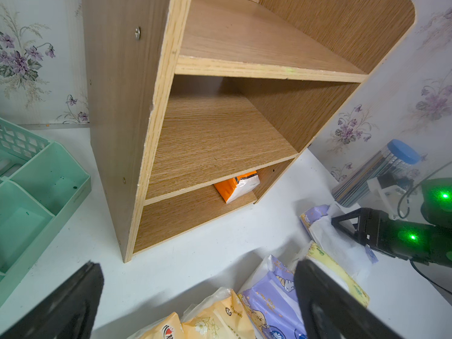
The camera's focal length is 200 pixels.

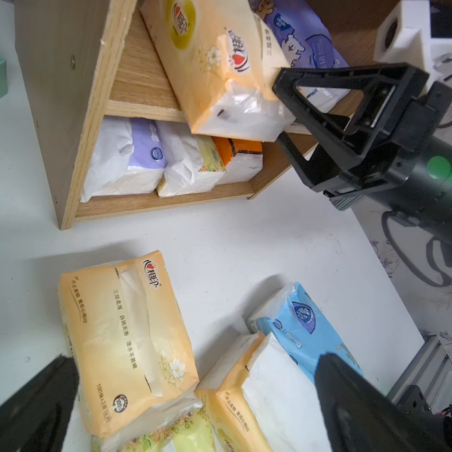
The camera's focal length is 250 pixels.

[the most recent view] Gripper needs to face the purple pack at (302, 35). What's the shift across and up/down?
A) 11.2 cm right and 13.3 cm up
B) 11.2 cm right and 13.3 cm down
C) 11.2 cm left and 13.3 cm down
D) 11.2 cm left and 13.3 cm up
A

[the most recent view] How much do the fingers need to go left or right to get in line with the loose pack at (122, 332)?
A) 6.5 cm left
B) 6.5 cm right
A

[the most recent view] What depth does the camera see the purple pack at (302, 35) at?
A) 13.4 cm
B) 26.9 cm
B

